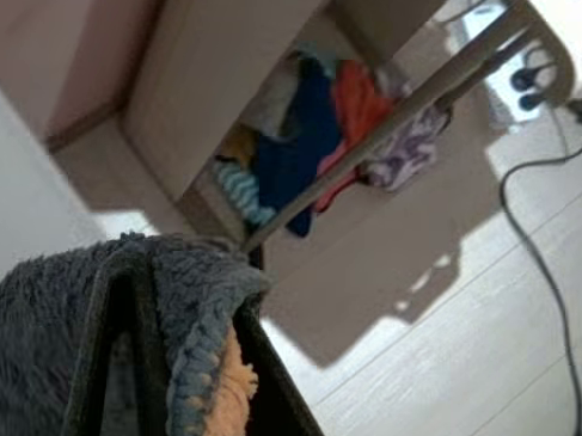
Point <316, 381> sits 4.2 ft from the camera.
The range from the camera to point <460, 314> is 4.6 ft.
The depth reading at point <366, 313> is 4.4 ft.
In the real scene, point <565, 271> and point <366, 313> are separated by 1.3 ft, point to point.
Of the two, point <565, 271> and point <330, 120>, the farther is point <565, 271>.
